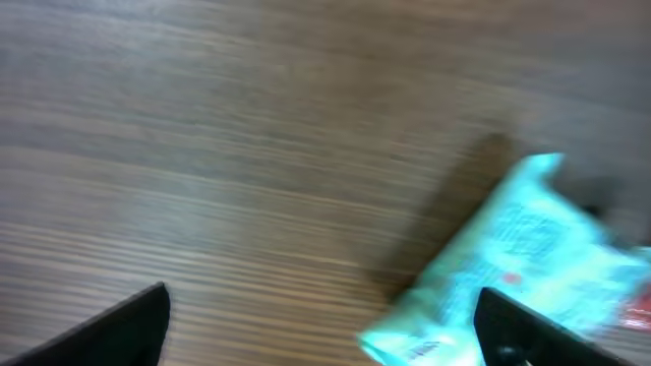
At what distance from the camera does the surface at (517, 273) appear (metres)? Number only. 0.139
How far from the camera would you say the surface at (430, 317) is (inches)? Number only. 5.8
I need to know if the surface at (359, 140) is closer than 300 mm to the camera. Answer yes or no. Yes
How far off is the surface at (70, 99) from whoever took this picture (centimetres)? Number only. 14.8
